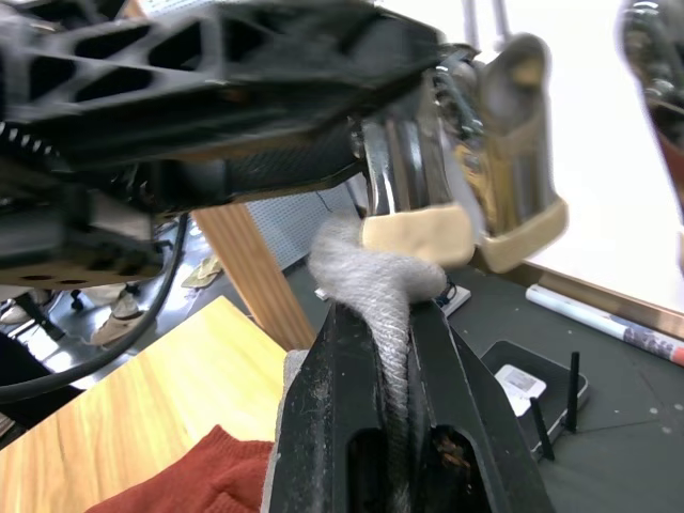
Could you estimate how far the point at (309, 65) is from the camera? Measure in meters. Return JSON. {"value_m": 0.075}
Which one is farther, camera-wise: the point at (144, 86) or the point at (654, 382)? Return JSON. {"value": "point at (654, 382)"}
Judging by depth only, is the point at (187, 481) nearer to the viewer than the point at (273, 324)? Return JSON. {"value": true}
